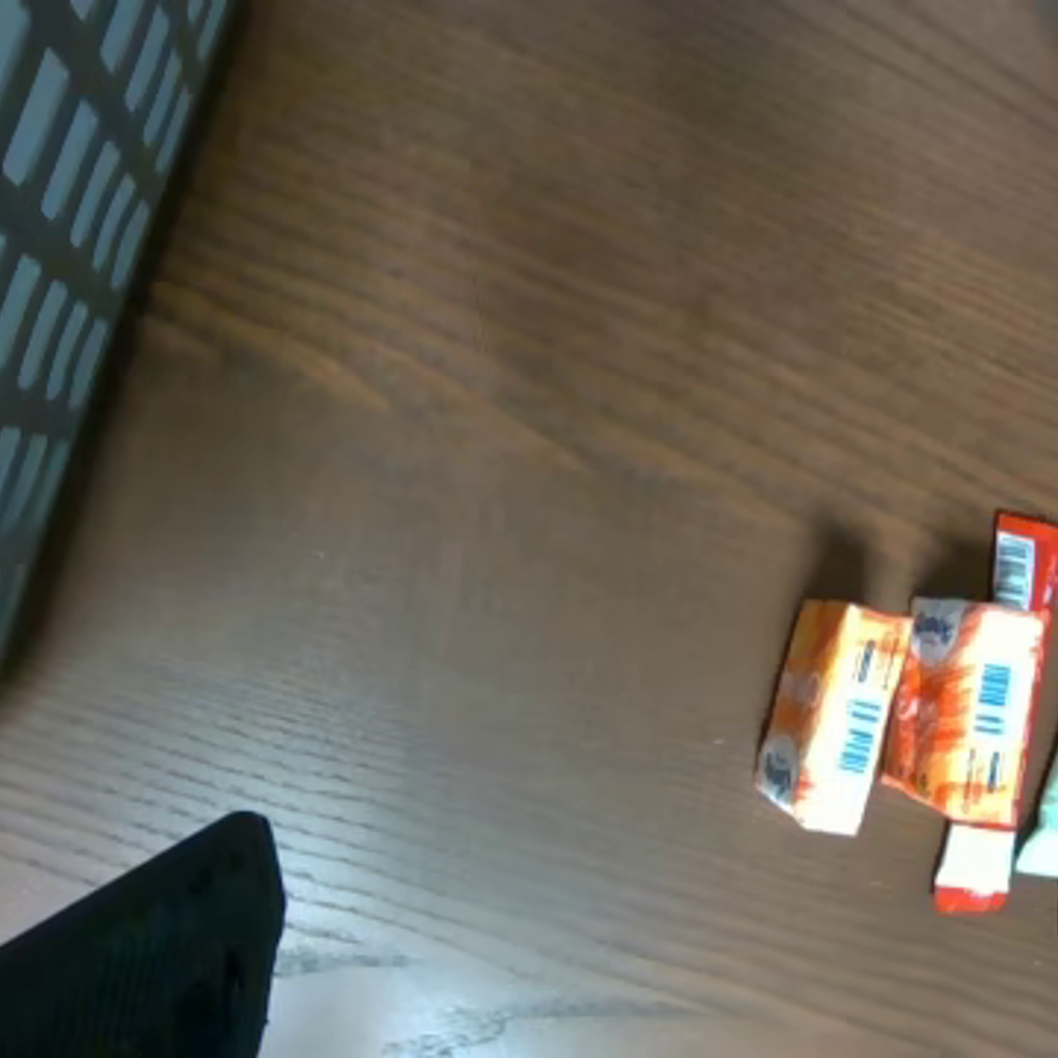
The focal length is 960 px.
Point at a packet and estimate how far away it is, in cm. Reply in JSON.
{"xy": [818, 753], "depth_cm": 31.2}
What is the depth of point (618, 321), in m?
0.354
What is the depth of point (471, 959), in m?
0.336
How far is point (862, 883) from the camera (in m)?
0.369
